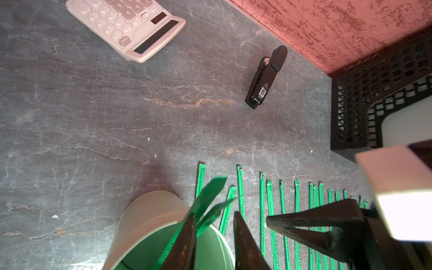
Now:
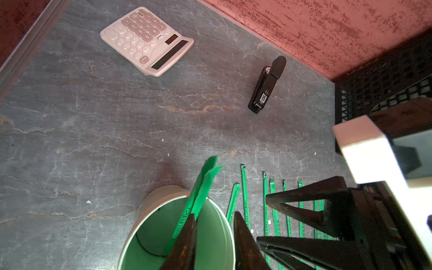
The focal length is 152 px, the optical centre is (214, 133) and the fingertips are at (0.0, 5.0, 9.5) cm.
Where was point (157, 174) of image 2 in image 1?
[142, 179]
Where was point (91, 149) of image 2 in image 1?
[57, 150]
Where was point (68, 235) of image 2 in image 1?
[28, 260]
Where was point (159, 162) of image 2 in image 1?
[144, 165]
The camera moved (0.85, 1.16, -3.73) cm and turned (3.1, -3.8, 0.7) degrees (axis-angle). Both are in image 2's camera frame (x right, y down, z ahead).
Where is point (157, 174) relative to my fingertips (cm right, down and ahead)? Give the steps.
Match in image 1: (142, 179)
Lens distortion: small
Corrected for the turn = (142, 179) rotated by (-3.1, 3.8, -0.7) degrees = (153, 187)
Disparity in y = 187 − 174 = 13 px
Pixels from centre = 187 − 133 = 54 px
Depth = (focal length × move down − pixels from centre × move ahead) ÷ disparity = (152 × 1.16 − 54 × (-3.73)) ÷ 13 = (176.32 − (-201.42)) ÷ 13 = 377.74 ÷ 13 = 29.1 cm
Right of the camera ≈ -10.8 cm
Down from the camera ≈ 7.3 cm
From the fingertips = (right, down, depth) − fingertips = (-10.8, 7.3, 29.1) − (0.0, 5.0, 9.5) = (-10.8, 2.3, 19.6) cm
Between the fingers? no
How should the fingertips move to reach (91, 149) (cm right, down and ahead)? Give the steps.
Match in image 1: (57, 150)
Lens distortion: small
Corrected for the turn = (57, 150) rotated by (-3.1, 3.8, -0.7) degrees = (76, 159)
Disparity in x = 76 − 91 = -15 px
Pixels from centre = 76 − 214 = -138 px
Depth = (focal length × move right − pixels from centre × move ahead) ÷ disparity = (152 × 0.85 − (-138) × (-3.73)) ÷ (-15) = (129.2 − 514.74) ÷ (-15) = -385.54 ÷ (-15) = 25.7 cm
Right of the camera ≈ -20.9 cm
Down from the camera ≈ 2.4 cm
From the fingertips = (right, down, depth) − fingertips = (-20.9, 2.4, 25.7) − (0.0, 5.0, 9.5) = (-20.9, -2.6, 16.2) cm
Between the fingers? no
